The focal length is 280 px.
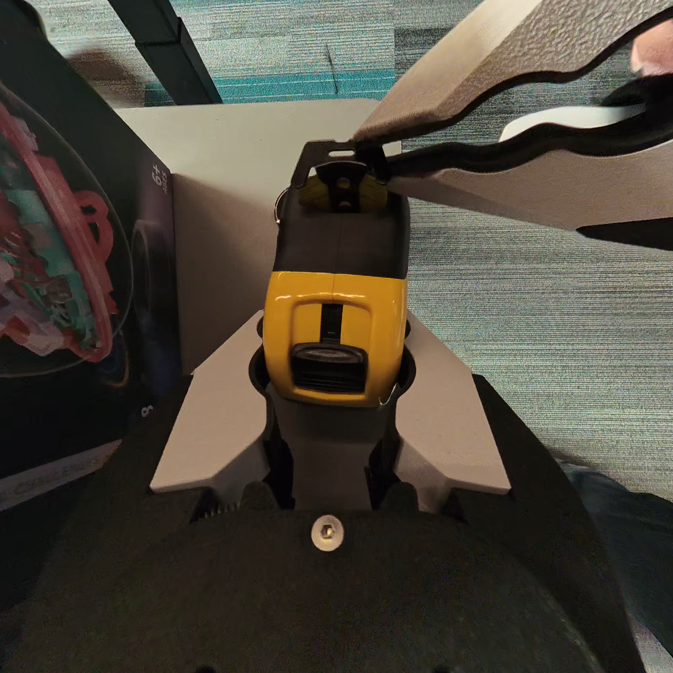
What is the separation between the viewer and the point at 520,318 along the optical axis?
895 mm

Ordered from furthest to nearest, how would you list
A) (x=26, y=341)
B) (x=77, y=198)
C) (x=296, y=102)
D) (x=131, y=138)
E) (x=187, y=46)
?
(x=187, y=46) → (x=296, y=102) → (x=131, y=138) → (x=77, y=198) → (x=26, y=341)

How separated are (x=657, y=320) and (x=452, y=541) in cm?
127.2

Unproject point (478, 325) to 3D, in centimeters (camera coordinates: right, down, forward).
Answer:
(45.5, -3.6, 90.1)

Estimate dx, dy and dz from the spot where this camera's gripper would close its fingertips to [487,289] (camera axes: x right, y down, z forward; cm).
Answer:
(48.6, -13.6, 75.6)

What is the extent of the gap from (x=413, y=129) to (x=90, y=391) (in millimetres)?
148

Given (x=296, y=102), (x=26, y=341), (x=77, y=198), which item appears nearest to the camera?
(x=26, y=341)

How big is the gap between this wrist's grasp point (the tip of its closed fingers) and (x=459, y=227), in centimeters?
94.4

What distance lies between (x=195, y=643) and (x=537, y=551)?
0.188 ft

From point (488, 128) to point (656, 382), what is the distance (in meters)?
0.963

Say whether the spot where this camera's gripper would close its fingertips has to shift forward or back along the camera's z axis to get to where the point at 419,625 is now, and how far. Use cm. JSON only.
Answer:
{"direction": "back", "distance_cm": 11.2}

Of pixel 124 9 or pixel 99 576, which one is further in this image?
pixel 124 9

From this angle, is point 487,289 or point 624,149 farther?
point 487,289

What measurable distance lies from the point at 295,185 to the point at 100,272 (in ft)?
0.324

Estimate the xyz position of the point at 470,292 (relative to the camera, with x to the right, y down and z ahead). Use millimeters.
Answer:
(431, -142, 911)

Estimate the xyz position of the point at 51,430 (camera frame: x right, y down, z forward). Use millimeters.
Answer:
(-100, 33, 99)

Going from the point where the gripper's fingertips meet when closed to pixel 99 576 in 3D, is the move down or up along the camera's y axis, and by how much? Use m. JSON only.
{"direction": "down", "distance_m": 0.055}

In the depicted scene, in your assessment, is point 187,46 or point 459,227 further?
point 459,227

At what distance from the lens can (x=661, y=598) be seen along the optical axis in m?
0.310

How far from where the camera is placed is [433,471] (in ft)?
0.209

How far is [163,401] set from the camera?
8.3 cm

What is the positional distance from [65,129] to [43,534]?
0.154 meters

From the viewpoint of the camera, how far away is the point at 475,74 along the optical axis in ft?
0.205

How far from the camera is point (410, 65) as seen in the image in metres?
0.991

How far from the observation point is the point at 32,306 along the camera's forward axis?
0.097 meters

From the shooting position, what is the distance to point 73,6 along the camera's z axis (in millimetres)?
1081

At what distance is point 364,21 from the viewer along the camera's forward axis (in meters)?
1.012
